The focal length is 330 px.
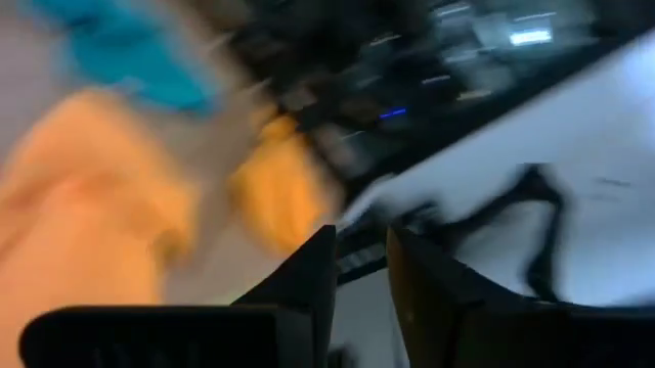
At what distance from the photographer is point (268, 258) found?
47.2 cm

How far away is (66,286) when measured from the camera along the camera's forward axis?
10.05 inches

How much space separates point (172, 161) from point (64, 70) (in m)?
0.140

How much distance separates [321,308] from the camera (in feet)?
0.236

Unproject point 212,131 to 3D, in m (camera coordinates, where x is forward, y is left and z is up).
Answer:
(0.509, 0.182, 0.086)

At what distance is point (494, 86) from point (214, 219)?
22.72 inches

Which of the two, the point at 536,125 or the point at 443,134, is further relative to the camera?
the point at 536,125

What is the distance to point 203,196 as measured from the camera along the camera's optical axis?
42.4cm

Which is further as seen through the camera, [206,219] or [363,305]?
[363,305]

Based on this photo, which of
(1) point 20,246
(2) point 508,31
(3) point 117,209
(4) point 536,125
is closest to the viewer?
(1) point 20,246

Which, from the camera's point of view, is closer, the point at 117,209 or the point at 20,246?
the point at 20,246

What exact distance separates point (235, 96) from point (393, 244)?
1.932 feet

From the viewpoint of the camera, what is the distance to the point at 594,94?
0.767 m

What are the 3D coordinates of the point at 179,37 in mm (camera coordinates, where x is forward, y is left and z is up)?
(564, 259, 258)

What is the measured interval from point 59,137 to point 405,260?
0.358m

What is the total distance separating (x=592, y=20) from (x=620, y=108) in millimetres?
329

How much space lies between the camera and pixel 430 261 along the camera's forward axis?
7.8 centimetres

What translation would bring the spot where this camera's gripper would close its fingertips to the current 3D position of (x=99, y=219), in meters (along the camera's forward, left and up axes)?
(0.193, 0.223, -0.011)

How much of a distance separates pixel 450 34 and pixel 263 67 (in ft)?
1.207

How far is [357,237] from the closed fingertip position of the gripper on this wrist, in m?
0.746

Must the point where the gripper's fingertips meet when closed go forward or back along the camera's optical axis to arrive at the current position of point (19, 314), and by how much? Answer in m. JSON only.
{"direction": "forward", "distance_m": 0.117}

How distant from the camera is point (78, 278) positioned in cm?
26.5

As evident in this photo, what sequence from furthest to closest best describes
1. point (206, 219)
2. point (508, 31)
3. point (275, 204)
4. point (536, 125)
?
1. point (536, 125)
2. point (508, 31)
3. point (275, 204)
4. point (206, 219)

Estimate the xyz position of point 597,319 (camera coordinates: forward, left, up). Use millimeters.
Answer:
(35, -28, -14)

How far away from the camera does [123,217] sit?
12.66 inches

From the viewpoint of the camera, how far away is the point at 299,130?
0.727m

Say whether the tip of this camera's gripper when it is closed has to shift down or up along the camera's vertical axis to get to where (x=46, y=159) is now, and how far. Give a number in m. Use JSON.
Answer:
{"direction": "up", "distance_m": 0.043}
